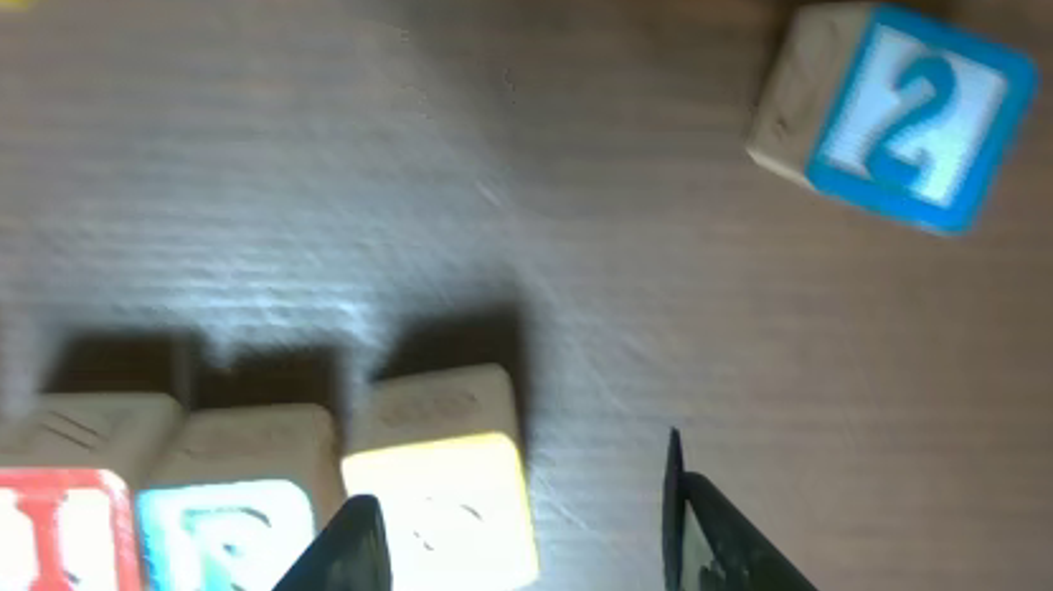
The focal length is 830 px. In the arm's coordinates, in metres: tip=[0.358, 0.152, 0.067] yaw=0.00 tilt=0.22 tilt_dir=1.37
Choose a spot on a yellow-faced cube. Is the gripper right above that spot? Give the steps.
Yellow-faced cube: at (432, 455)
Spot straight below the gripper: (492, 347)
Offset right in the image ≈ -0.011 m
Offset up in the image ≈ -0.010 m
Image right, in the arm's axes = (cos(yaw), sin(yaw)) = (cos(0.00), sin(0.00)) = (1.000, 0.000)
Image up, in the arm's axes = (-sin(yaw), cos(yaw)) = (0.000, 1.000)
Move = offset right × image right + offset up × image up = -0.011 × (1.000, 0.000) + (-0.010) × (0.000, 1.000) = (-0.011, -0.010) m
Goal = tip + move = (0.358, 0.152) + (-0.011, -0.010) = (0.347, 0.142) m
Length of the move = √((-0.011)² + (-0.010)²) = 0.015 m
Lined up (within 0.02 m)? 0.015 < 0.02, so yes
